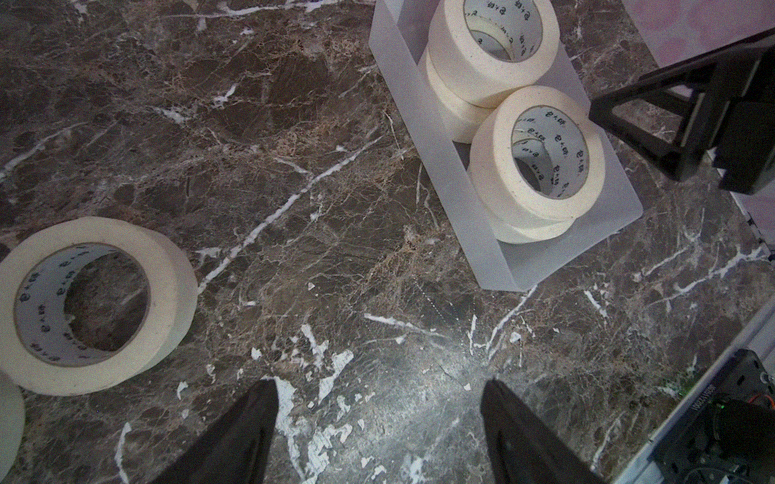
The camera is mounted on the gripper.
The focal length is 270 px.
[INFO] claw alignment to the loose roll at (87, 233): Left 20.8 cm; up 0.5 cm
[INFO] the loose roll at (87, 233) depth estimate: 19.3 cm
